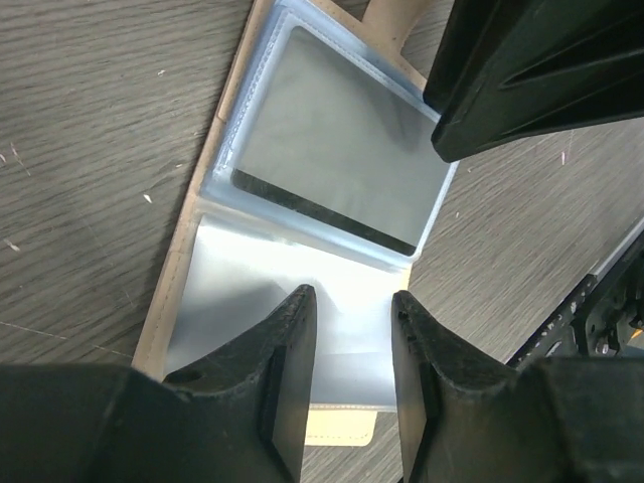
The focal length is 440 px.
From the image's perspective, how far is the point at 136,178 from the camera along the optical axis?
0.130 metres

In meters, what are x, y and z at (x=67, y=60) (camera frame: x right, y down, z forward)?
(-0.066, -0.047, 0.118)

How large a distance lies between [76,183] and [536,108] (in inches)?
5.45

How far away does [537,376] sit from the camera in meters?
0.034

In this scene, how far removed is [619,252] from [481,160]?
0.683 feet

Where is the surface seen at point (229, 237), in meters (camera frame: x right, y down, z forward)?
(-0.030, -0.001, 0.146)

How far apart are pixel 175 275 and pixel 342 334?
0.071m

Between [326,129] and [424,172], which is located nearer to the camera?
[326,129]

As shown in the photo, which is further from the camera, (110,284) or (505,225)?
(505,225)

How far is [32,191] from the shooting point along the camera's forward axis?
117 mm

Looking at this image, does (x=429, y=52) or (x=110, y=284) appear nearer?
(x=110, y=284)

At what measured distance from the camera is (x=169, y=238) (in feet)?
0.451

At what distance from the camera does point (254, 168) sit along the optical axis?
0.147 m

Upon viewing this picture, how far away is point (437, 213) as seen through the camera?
0.638 feet

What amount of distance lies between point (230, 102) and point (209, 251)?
0.159 ft

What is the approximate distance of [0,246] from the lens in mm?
115

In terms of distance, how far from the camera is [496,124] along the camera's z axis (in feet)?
0.458
